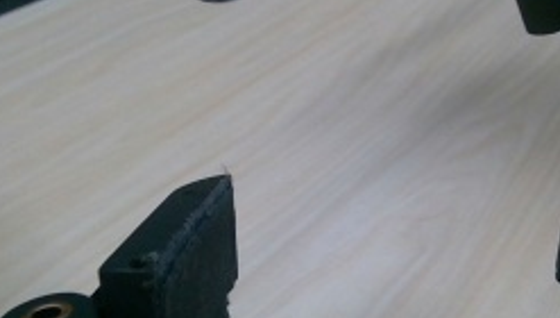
### Looking at this photo, what's the depth of pixel <123, 230>? Answer in a sentence.
It's 0.287 meters away.

### Pixel <302, 23> is it farther from camera than pixel <468, 207>?
yep

### Looking at this photo, is pixel <348, 30> farther from the camera than pixel <243, 128>?
yep

### is pixel <493, 121> behind pixel <223, 21> depth-wise
nope

### Any idea how far pixel <302, 23> is from pixel <468, 207>? Tell me briefly.
Close to 0.211 meters.

